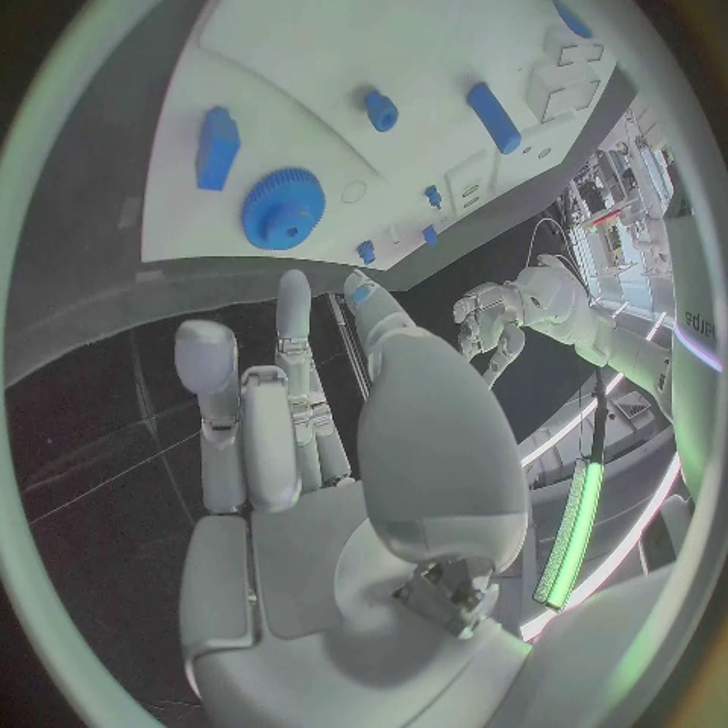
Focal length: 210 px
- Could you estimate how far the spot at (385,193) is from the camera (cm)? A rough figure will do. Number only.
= 17
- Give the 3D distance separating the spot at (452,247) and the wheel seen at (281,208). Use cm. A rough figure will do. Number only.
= 50
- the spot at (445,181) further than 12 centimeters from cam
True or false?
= true
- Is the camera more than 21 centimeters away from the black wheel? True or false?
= not in the image
